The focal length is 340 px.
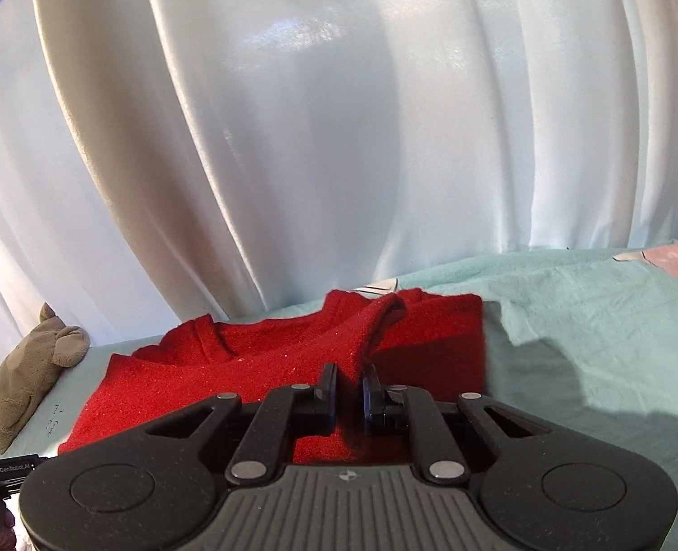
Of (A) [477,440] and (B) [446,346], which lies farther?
(B) [446,346]

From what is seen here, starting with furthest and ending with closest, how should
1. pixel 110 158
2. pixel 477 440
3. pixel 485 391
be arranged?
pixel 110 158, pixel 485 391, pixel 477 440

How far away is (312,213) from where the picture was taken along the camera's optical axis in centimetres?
36.3

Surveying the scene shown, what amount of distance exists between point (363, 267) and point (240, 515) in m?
0.37

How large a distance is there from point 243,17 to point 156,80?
11.4 centimetres

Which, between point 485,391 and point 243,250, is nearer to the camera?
point 485,391

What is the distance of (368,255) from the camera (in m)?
0.39

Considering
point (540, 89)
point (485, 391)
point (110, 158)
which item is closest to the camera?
point (485, 391)

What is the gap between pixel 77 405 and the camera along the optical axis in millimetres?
378

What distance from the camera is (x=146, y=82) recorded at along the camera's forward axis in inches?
10.76

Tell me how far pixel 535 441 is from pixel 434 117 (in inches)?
11.81

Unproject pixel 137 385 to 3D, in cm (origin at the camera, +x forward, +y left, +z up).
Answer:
(31.3, 22.7, -11.9)

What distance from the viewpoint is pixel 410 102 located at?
28.2 cm

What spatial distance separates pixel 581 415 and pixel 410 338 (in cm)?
14.8

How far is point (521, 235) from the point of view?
13.64 inches

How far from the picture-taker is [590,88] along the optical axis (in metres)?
0.23

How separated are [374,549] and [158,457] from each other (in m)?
0.04

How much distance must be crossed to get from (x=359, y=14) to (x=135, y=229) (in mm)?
351

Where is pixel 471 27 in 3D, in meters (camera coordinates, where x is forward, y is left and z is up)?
(0.225, -0.116, 0.226)

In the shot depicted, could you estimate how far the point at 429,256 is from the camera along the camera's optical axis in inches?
15.20

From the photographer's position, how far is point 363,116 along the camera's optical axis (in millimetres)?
297

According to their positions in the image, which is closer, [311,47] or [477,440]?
[477,440]

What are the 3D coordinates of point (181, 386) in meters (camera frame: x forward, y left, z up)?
(0.265, 0.141, -0.096)
